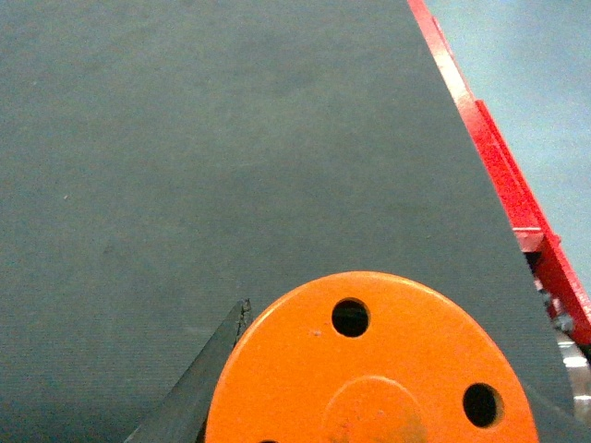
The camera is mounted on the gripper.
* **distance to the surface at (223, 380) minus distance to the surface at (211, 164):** -359 mm
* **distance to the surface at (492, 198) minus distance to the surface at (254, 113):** -118 mm
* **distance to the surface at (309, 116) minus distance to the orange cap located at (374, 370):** 419 mm
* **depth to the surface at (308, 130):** 461 mm
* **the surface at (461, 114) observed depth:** 477 mm
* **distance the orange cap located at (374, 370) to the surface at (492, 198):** 363 mm
